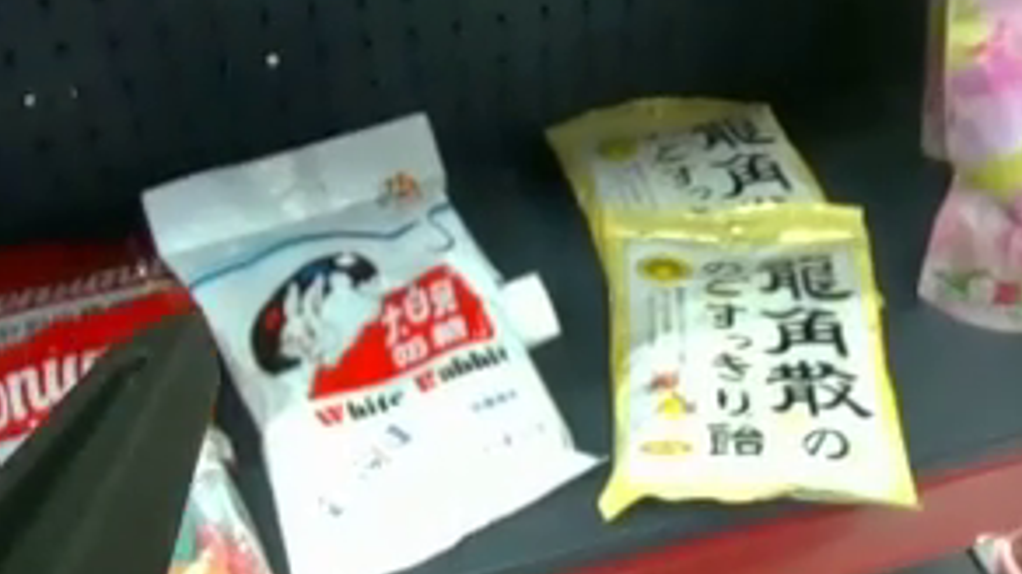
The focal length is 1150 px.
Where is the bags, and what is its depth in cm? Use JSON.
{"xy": [369, 369], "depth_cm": 49.3}
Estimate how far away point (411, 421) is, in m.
0.483
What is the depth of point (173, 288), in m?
0.525
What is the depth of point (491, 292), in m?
0.525
